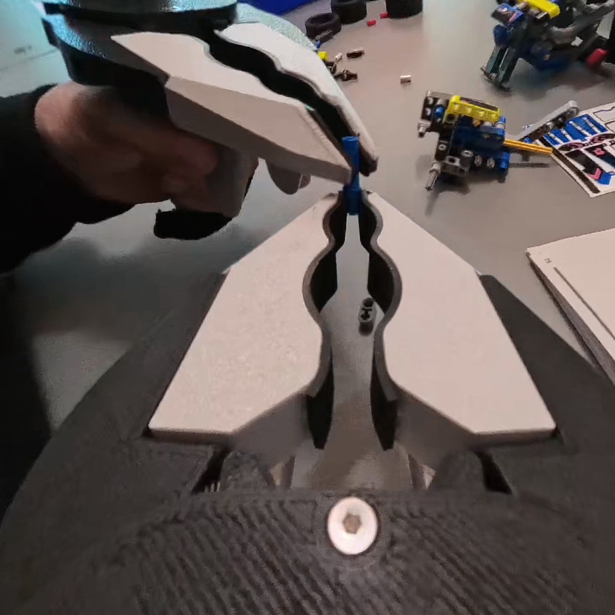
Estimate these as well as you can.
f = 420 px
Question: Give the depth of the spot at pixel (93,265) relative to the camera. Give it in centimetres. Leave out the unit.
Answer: 30.1

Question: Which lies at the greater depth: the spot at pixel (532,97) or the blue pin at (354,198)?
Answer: spot at pixel (532,97)

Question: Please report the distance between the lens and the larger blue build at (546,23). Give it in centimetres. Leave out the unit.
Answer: 27.4

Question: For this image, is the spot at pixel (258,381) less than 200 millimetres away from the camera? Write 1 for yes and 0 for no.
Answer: 1

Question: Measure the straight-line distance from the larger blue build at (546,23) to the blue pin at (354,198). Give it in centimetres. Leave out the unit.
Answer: 29.3

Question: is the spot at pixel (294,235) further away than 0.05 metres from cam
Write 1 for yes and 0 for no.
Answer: 1

